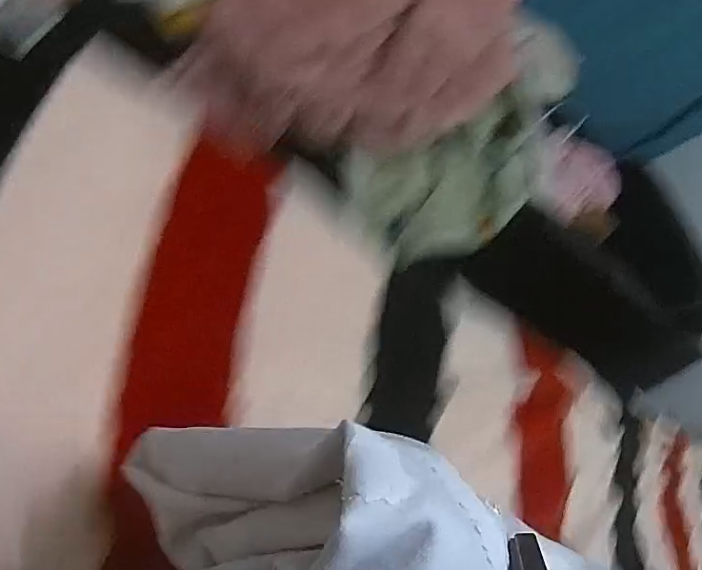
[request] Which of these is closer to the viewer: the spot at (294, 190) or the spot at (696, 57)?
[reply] the spot at (294, 190)
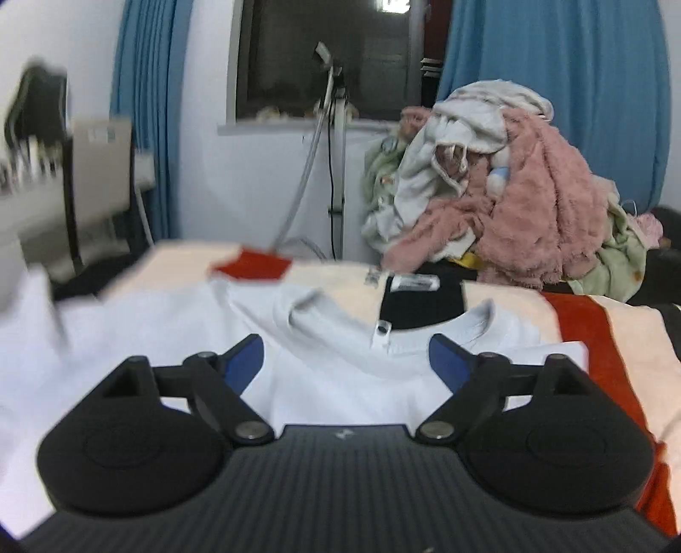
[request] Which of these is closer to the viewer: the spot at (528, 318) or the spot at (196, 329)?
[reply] the spot at (196, 329)
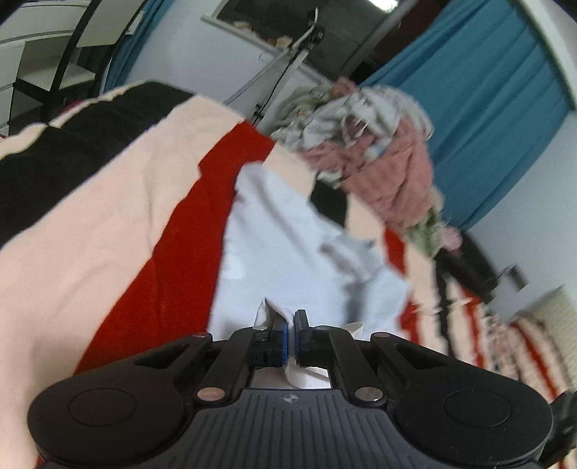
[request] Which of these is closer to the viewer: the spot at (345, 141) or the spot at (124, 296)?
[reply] the spot at (124, 296)
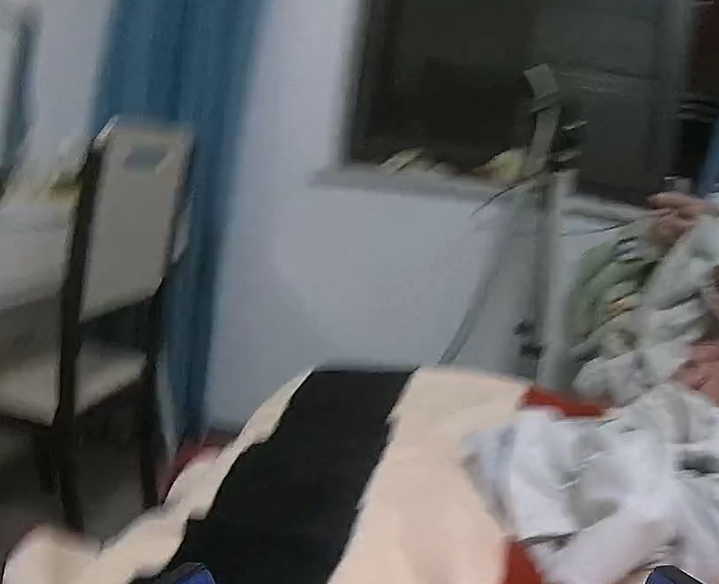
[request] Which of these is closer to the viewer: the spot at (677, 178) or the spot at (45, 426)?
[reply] the spot at (45, 426)
